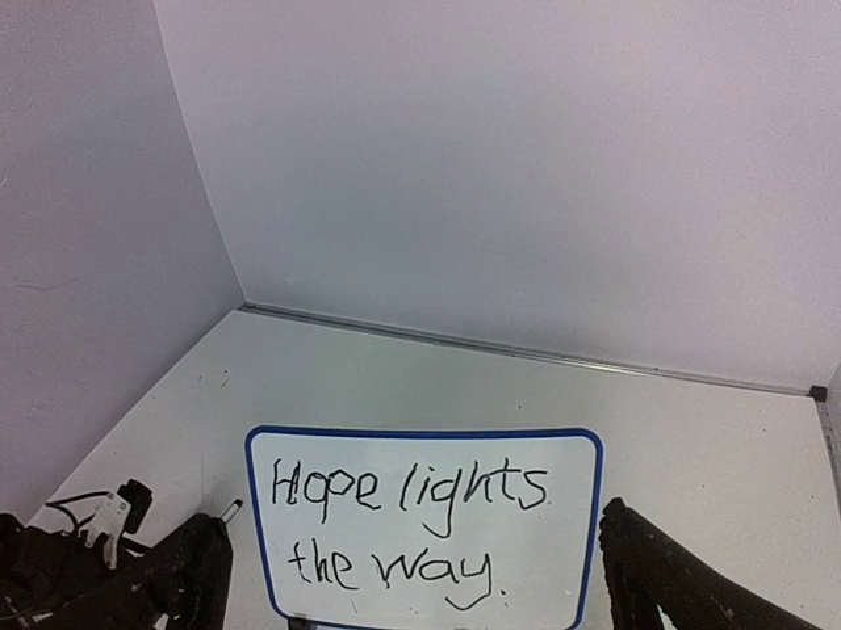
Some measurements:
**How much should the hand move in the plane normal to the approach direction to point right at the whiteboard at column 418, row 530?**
4 mm right, 231 mm down

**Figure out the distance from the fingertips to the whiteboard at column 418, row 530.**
approx 288 mm

